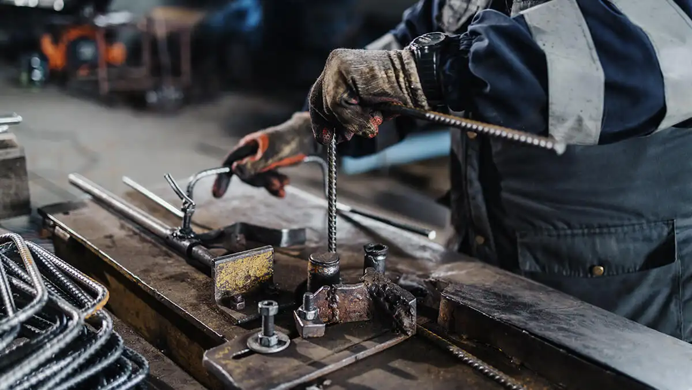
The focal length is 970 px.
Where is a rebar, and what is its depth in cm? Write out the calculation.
Pixel: (478, 127)
Edges: (381, 106), (565, 148)
Size in pixels = √((565 − 381)² + (148 − 106)²) = 189 px
Physical size ≈ 17.3 cm
Depth = focal length × physical size / size in pixels = 970 × 17.3 / 189 = 88.8 cm
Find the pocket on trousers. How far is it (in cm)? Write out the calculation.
Pixel: (612, 269)
Edges: (518, 242), (679, 287)
Size in pixels = √((679 − 518)² + (287 − 242)²) = 167 px
Physical size ≈ 20.6 cm
Depth = focal length × physical size / size in pixels = 970 × 20.6 / 167 = 119.7 cm
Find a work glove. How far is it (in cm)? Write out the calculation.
Pixel: (361, 92)
Edges: (311, 118), (415, 64)
Size in pixels = √((415 − 311)² + (118 − 64)²) = 117 px
Physical size ≈ 12.4 cm
Depth = focal length × physical size / size in pixels = 970 × 12.4 / 117 = 102.8 cm
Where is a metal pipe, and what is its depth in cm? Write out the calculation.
Pixel: (144, 221)
Edges: (69, 175), (213, 262)
Size in pixels = √((213 − 69)² + (262 − 175)²) = 168 px
Physical size ≈ 21.1 cm
Depth = focal length × physical size / size in pixels = 970 × 21.1 / 168 = 121.8 cm
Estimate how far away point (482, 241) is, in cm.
130.0
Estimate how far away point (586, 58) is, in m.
0.971
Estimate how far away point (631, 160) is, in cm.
116.7
